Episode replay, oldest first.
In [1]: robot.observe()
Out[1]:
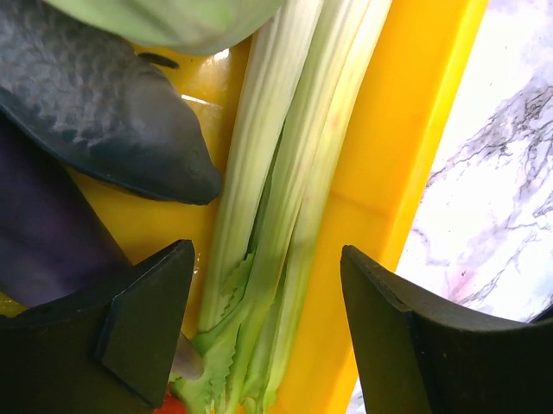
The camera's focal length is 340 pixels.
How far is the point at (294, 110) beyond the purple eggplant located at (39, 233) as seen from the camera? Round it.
4 cm
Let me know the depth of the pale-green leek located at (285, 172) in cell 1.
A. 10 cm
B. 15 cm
B. 15 cm
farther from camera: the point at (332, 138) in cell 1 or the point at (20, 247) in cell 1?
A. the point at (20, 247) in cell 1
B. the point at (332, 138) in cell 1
B. the point at (332, 138) in cell 1
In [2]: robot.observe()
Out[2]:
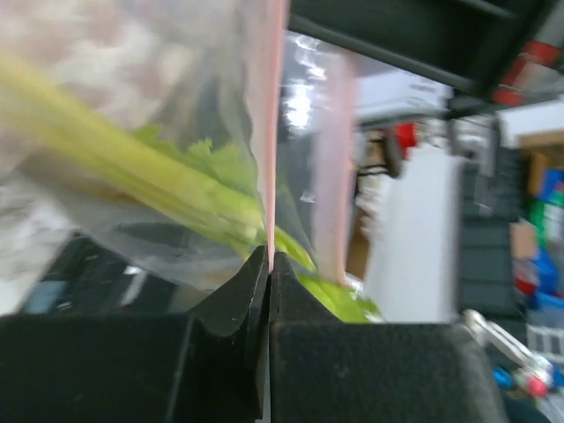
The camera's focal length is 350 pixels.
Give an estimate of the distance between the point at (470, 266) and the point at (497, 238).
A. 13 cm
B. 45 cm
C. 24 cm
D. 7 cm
C. 24 cm
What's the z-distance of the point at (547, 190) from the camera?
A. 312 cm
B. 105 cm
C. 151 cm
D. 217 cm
D. 217 cm
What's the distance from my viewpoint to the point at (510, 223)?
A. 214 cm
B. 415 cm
A. 214 cm
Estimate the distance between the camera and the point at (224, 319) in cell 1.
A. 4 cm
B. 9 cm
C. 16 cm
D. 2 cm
C. 16 cm
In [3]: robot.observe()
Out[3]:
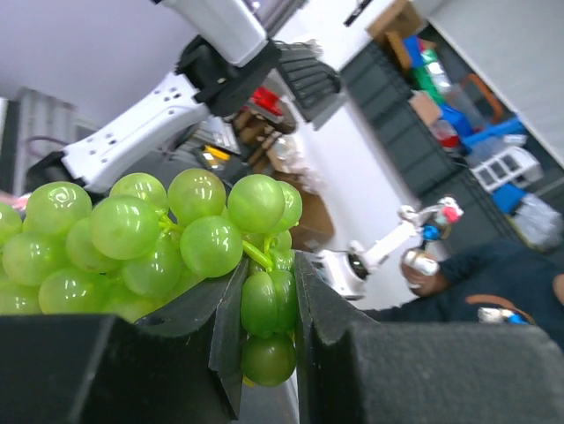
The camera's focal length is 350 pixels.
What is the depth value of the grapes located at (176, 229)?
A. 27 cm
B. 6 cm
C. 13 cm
C. 13 cm
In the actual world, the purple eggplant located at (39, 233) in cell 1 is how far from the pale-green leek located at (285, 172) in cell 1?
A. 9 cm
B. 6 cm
A. 9 cm
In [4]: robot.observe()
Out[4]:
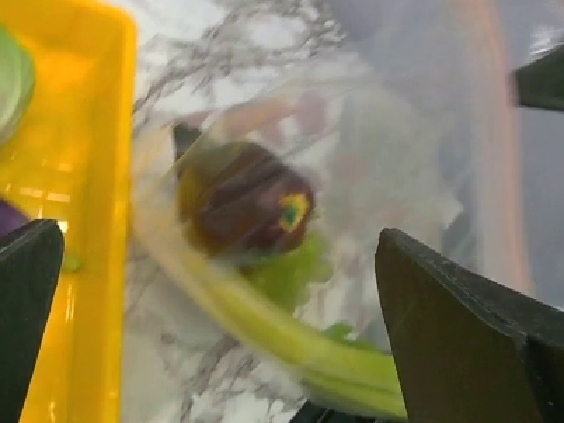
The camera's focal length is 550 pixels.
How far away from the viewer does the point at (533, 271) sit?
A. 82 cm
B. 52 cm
A. 82 cm
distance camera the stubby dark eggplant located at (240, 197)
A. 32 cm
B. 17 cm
A. 32 cm
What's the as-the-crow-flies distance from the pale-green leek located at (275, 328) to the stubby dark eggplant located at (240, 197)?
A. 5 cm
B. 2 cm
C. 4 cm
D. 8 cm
D. 8 cm
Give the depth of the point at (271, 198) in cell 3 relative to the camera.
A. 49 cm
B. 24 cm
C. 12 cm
C. 12 cm
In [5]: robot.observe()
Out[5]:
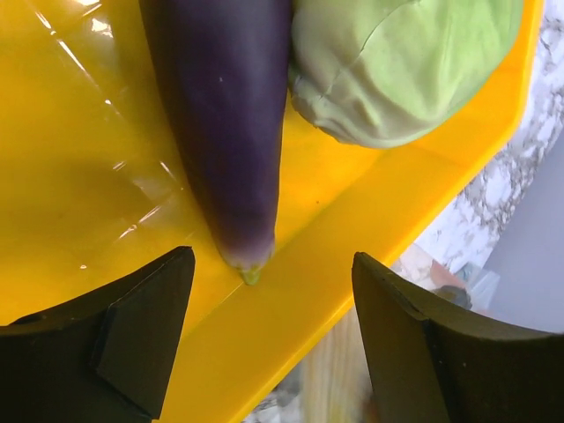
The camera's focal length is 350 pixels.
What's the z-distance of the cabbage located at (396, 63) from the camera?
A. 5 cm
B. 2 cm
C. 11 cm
C. 11 cm
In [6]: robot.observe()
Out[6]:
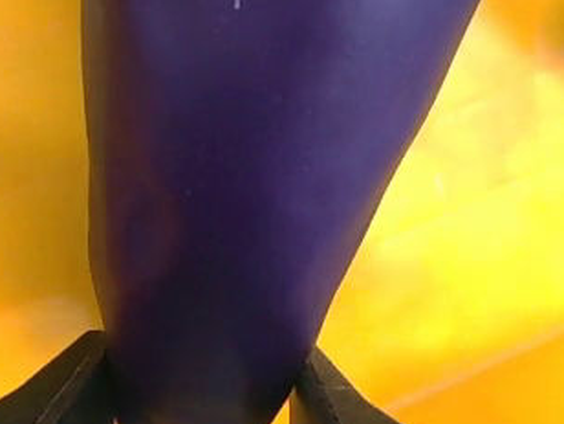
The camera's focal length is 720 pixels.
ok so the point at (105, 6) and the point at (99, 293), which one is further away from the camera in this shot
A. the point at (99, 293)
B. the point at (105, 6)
A. the point at (99, 293)
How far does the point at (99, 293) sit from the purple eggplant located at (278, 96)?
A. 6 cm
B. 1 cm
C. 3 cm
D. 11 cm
A. 6 cm
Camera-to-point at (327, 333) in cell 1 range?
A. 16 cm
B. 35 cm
A. 16 cm
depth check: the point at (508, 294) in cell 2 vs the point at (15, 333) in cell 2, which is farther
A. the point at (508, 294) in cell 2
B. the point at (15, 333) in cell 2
A. the point at (508, 294) in cell 2
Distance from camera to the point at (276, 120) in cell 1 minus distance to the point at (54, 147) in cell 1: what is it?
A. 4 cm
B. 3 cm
A. 4 cm
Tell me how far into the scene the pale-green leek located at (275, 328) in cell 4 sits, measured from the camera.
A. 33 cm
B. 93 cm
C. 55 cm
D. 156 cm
A. 33 cm
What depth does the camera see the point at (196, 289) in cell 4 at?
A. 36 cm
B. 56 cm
A. 36 cm
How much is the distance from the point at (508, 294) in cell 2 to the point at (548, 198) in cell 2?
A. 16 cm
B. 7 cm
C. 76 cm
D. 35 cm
C. 76 cm
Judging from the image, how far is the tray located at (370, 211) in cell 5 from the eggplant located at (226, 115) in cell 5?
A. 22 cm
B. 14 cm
B. 14 cm
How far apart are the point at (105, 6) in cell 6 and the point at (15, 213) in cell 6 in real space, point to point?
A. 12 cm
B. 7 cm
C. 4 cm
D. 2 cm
B. 7 cm
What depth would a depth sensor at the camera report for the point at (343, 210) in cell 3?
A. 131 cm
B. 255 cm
B. 255 cm
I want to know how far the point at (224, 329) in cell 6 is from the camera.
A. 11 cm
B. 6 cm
A. 11 cm
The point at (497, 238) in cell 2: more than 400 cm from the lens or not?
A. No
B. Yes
A. No
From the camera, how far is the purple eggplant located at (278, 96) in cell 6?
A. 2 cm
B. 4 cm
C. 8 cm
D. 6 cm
C. 8 cm
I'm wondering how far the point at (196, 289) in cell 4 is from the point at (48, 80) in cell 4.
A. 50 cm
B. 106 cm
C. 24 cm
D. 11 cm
C. 24 cm
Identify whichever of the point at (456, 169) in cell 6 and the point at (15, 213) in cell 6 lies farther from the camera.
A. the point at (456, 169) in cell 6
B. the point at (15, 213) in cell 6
A. the point at (456, 169) in cell 6
